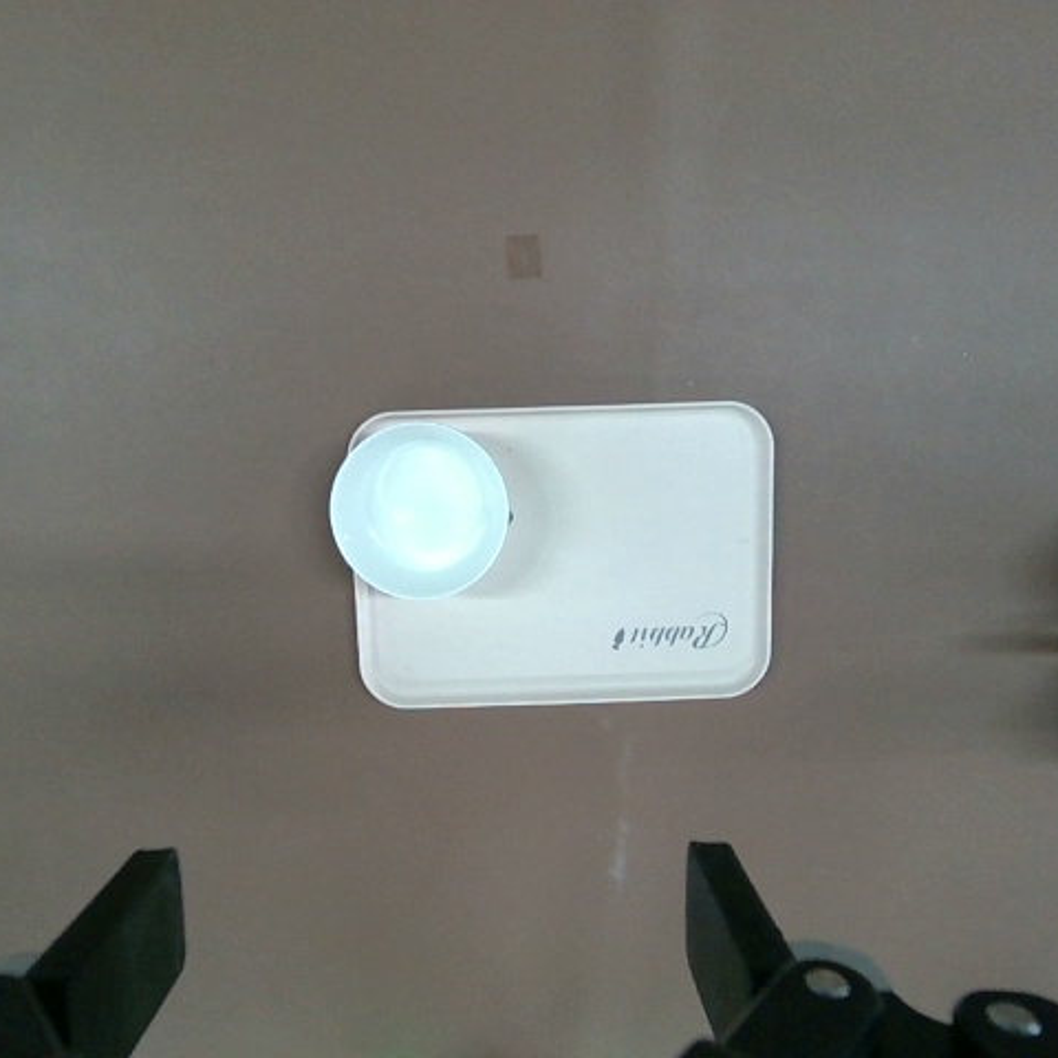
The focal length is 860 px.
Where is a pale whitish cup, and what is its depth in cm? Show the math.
Position in the image: (419, 505)
Edges: (331, 511), (508, 511)
Span in pixels = 508 - 331 = 177 px
Physical span ≈ 11.9 cm
Distance from the camera = focal length * physical span / span in pixels = 860 * 11.9 / 177 = 57.8 cm
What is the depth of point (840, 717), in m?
0.650
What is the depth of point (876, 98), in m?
0.583
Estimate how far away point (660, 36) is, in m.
0.577
